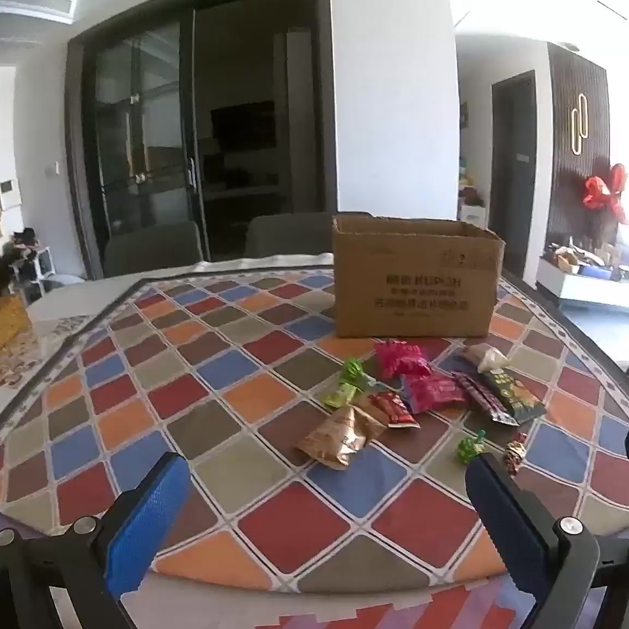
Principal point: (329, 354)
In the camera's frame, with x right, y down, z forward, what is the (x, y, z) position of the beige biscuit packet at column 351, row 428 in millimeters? (20, 58, 280)
